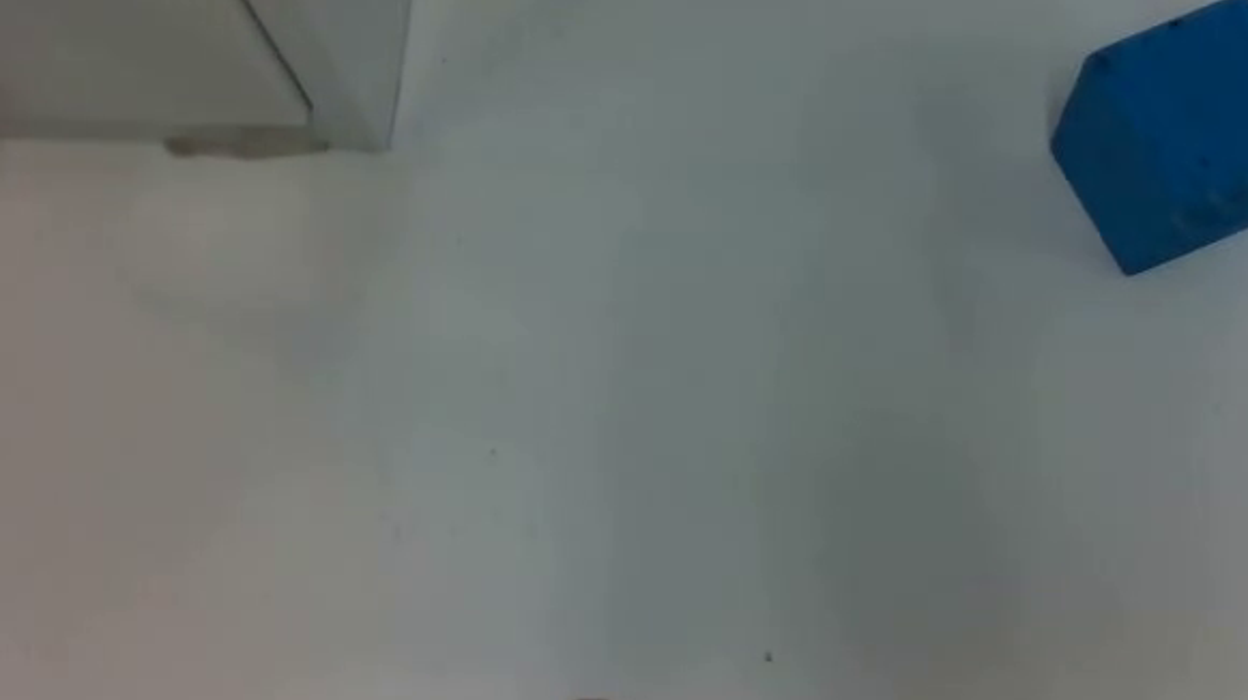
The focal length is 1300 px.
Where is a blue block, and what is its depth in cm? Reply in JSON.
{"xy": [1186, 129], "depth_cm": 35.1}
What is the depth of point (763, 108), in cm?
41.8
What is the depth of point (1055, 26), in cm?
42.1
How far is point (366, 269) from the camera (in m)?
0.41
